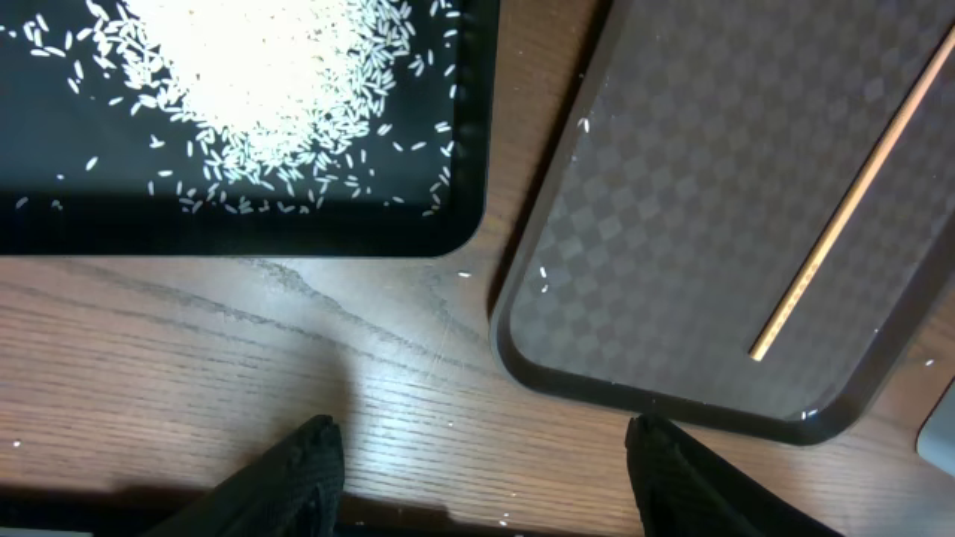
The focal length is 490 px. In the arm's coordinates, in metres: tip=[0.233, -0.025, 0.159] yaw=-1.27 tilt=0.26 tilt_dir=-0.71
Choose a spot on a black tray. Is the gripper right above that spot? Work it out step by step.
Black tray: at (61, 127)
Where the gripper would land: (413, 248)
Error right in the picture: about -0.146 m
Error up in the picture: about 0.054 m
Picture right, in the arm's axes = (cos(yaw), sin(yaw)) = (cos(-1.27), sin(-1.27)) = (0.296, -0.955)
Picture up, in the arm's axes = (-sin(yaw), cos(yaw)) = (0.955, 0.296)
Move = error right * picture right + error up * picture up = -0.146 * (0.296, -0.955) + 0.054 * (0.955, 0.296) = (0.008, 0.155) m
New position = tip + move = (0.233, -0.025) + (0.008, 0.155) = (0.241, 0.130) m
Length of the move = sqrt(0.008^2 + 0.155^2) = 0.155 m
Lined up (within 0.02 m)? 0.155 >= 0.02, so no
